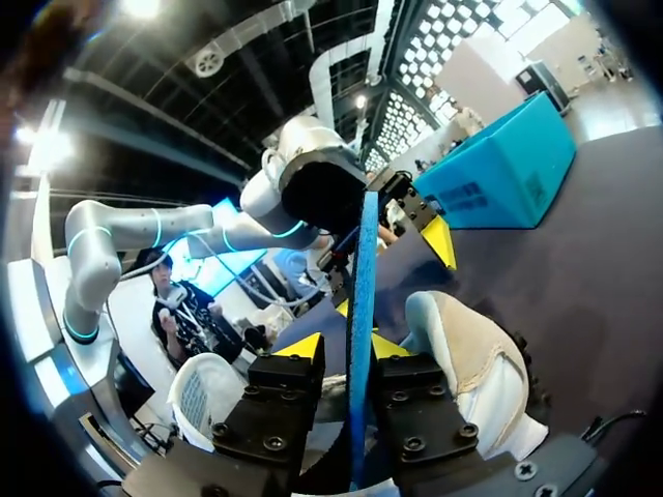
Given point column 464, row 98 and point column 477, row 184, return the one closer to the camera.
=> point column 477, row 184
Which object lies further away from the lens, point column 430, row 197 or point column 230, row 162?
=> point column 230, row 162
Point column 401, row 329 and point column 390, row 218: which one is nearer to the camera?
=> point column 401, row 329
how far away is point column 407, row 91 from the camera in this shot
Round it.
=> 5.2 m
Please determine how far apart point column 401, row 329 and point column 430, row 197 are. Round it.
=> 0.3 m
